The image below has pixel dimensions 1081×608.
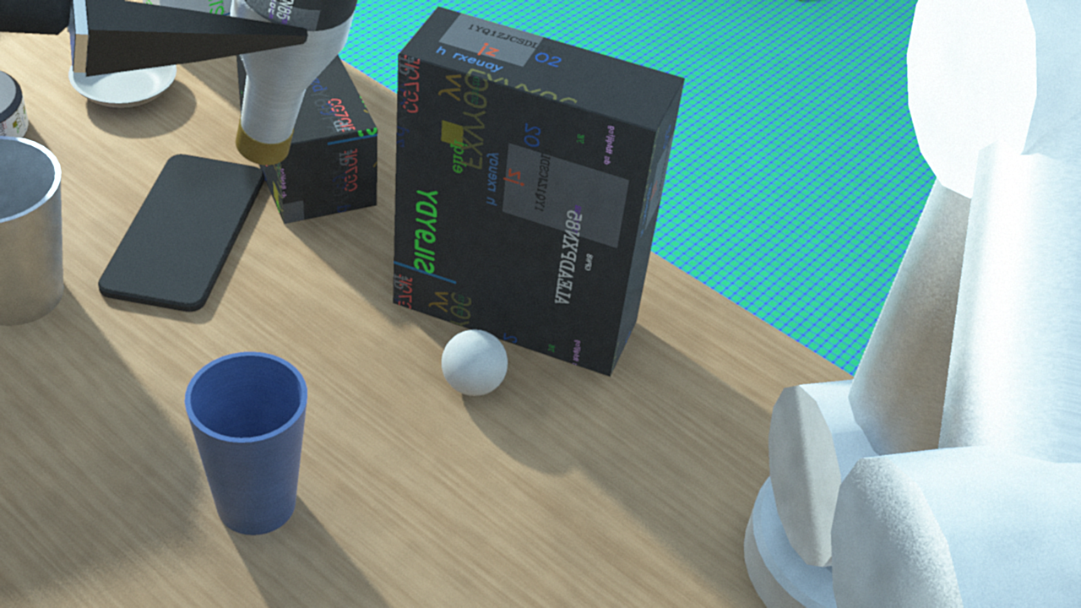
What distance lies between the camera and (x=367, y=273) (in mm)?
973

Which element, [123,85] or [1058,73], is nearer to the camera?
[1058,73]

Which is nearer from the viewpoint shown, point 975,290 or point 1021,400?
point 1021,400

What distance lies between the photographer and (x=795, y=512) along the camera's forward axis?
2.508ft

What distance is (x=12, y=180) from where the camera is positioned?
905 mm

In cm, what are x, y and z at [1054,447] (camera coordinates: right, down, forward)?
(17.3, 4.8, 46.2)

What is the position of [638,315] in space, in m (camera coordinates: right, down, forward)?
(0.069, 0.008, 0.967)

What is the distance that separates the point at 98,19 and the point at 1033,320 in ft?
1.362

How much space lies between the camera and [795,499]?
2.506ft

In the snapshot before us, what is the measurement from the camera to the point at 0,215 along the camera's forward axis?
91.9cm

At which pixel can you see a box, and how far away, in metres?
(528,186), 0.838 metres

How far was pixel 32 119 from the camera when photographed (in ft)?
3.477

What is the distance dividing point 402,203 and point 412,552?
0.225 meters

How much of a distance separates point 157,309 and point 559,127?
318 mm

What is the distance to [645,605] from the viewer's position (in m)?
0.797

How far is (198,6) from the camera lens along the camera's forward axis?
3.694ft

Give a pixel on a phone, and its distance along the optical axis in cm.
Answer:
[182, 233], 97.2 cm

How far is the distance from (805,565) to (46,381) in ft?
1.591

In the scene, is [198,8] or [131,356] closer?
[131,356]
